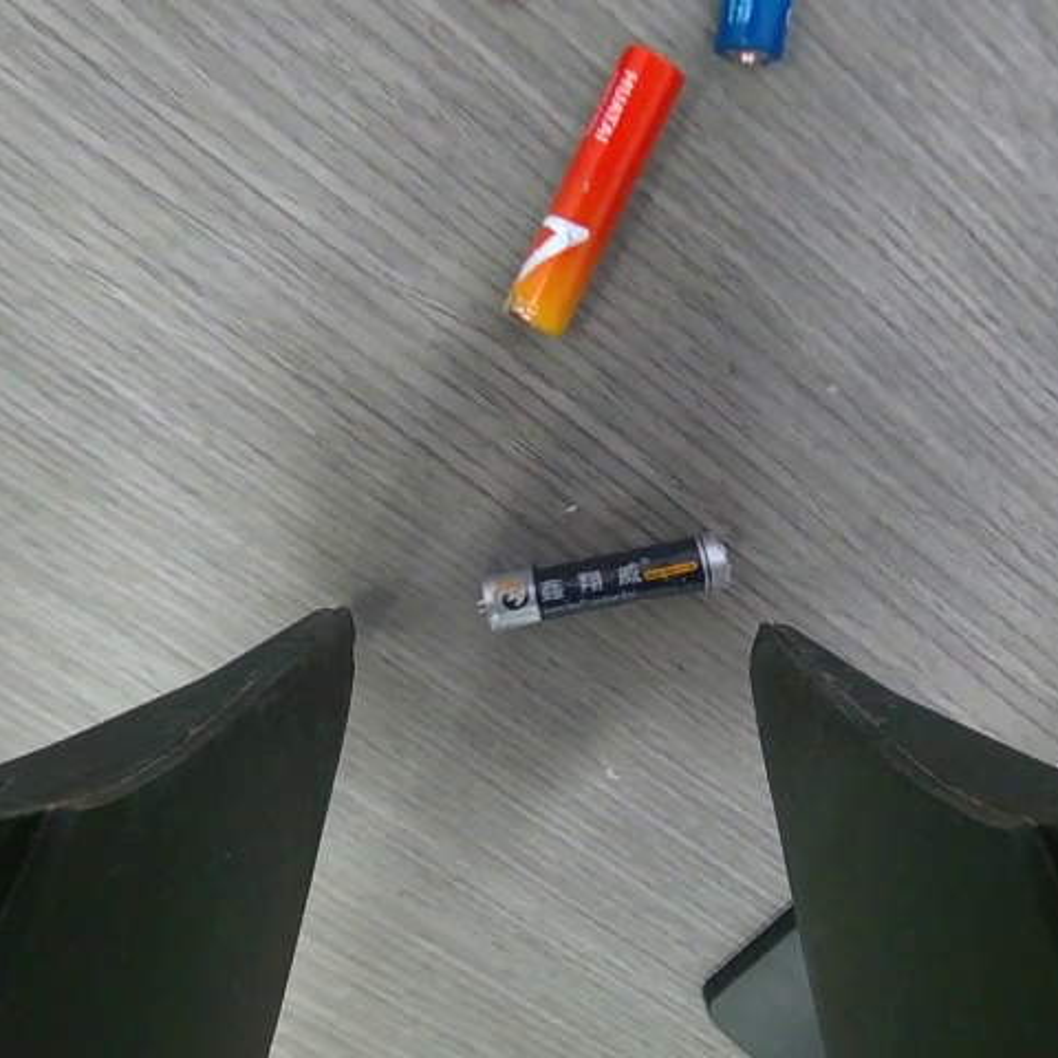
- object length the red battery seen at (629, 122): 4 cm
